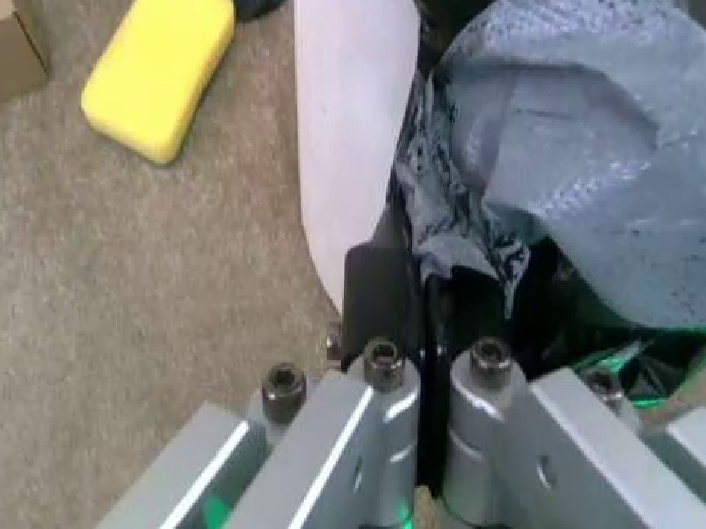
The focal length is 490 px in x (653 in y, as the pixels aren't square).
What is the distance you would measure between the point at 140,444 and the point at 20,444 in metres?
0.067

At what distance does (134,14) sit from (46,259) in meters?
0.144

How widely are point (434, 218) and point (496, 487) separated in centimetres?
4.5

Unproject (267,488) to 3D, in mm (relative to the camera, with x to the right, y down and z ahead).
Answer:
(-12, 23, 68)

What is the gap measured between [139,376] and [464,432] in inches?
10.50

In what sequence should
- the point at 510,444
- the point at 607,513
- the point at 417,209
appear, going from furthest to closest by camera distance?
the point at 417,209 > the point at 510,444 > the point at 607,513

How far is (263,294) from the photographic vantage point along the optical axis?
33.3 centimetres

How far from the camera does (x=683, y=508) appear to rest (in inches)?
2.40

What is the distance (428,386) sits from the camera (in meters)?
0.103

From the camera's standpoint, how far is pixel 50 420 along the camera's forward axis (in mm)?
298

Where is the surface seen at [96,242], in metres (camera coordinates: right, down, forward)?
(-0.170, -0.011, 0.330)

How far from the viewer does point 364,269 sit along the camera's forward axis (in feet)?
0.374

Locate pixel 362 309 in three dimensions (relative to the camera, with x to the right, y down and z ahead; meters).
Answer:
(0.002, 0.007, 0.107)

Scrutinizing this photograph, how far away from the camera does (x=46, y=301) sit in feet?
1.035

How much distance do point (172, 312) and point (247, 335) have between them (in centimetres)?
4.9

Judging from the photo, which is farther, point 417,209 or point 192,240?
point 192,240

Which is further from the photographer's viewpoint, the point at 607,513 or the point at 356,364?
the point at 356,364

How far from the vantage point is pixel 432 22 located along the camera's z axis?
0.109m

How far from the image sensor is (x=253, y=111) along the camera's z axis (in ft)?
1.230

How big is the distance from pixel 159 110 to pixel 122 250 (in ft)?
0.253

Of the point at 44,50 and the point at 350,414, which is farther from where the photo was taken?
the point at 44,50

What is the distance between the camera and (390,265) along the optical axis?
114 millimetres

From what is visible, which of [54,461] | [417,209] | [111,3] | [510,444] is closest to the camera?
[510,444]
